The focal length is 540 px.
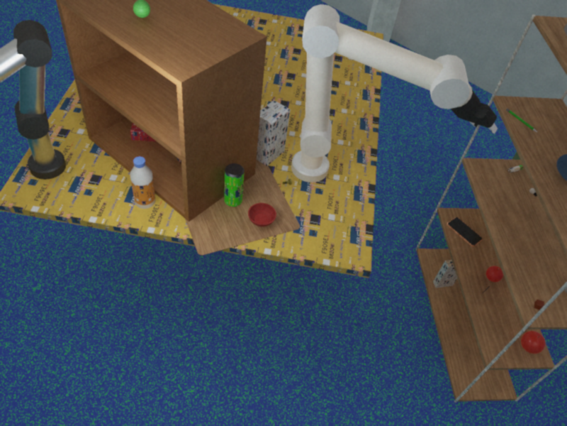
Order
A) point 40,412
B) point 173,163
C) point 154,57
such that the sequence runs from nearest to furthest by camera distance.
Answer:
point 154,57 → point 173,163 → point 40,412

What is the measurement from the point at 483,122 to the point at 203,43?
0.74 m

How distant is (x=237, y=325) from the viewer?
2336 millimetres

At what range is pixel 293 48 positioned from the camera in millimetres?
2116

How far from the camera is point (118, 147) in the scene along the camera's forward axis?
1657 millimetres

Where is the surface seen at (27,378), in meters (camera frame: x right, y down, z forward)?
(-0.998, 0.644, 2.101)

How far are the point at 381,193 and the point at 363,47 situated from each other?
1684mm

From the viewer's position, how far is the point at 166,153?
166.1 cm

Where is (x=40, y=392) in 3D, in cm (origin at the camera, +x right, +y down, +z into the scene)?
(-93.5, 69.0, 207.2)

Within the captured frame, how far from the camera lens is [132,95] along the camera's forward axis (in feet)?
4.80

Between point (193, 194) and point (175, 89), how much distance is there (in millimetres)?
303

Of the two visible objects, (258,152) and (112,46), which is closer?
(112,46)

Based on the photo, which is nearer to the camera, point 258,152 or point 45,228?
point 258,152

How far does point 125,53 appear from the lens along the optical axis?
1578 mm

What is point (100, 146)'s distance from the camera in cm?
166.1

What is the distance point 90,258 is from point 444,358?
164.1 cm

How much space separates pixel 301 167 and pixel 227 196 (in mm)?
260

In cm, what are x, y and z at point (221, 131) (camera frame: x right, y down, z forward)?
(-15.9, -20.8, 138.5)

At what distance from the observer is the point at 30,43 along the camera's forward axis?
1255mm

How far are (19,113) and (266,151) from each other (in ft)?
2.25

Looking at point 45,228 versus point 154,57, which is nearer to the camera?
point 154,57

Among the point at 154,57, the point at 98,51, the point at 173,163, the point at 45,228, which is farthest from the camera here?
the point at 45,228

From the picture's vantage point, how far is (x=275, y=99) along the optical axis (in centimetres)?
190.6
